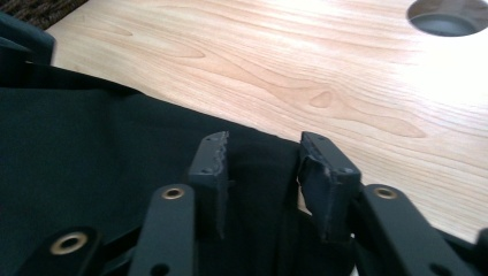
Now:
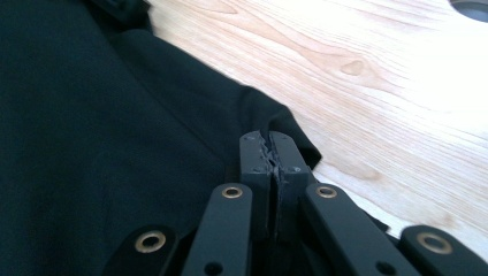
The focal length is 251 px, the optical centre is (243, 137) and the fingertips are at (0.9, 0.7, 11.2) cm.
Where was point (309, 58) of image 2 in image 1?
[277, 94]
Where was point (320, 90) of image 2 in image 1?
[291, 127]
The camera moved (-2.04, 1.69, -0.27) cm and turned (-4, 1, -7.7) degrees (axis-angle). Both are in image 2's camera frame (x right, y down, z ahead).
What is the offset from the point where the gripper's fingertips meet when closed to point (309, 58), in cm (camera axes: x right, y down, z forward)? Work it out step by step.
Same point in image 1: (277, 94)
Lens distortion: small
With the camera's turn undone = (277, 94) rotated by (4, -1, 7.7) degrees = (280, 81)
Parallax in x = 280 - 309 = -29 px
Pixels from centre = 280 - 243 = 37 px
Depth = (focal length * move right - pixels from centre * move ahead) / parallax = (251 * (-2.04) - 37 * (-0.27)) / (-29) = (-512.04 - (-9.99)) / (-29) = -502.05 / (-29) = 17.3 cm
Right of the camera = (x - centre x) * depth / focal length = (309 - 243) * 17.3 / 251 = 4.5 cm
Down from the camera = (y - centre y) * depth / focal length = (58 - 137) * 17.3 / 251 = -5.4 cm
From the fingertips = (right, down, depth) - fingertips = (4.5, -5.4, 17.3) - (0.9, 0.7, 11.2) = (3.6, -6.1, 6.1) cm
If I closed now, would that point be between the fingertips? no
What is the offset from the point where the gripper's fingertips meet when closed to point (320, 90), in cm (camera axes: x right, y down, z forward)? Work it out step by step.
Same point in image 1: (291, 127)
Lens distortion: small
With the camera's turn undone = (291, 127) rotated by (4, -1, 7.7) degrees = (289, 116)
Parallax in x = 289 - 320 = -31 px
Pixels from centre = 289 - 243 = 46 px
Depth = (focal length * move right - pixels from centre * move ahead) / parallax = (251 * (-2.04) - 46 * (-0.27)) / (-31) = (-512.04 - (-12.42)) / (-31) = -499.62 / (-31) = 16.1 cm
Right of the camera = (x - centre x) * depth / focal length = (320 - 243) * 16.1 / 251 = 4.9 cm
Down from the camera = (y - centre y) * depth / focal length = (90 - 137) * 16.1 / 251 = -3.0 cm
From the fingertips = (right, down, depth) - fingertips = (4.9, -3.0, 16.1) - (0.9, 0.7, 11.2) = (4.0, -3.7, 4.9) cm
If I closed now, would that point be between the fingertips? no
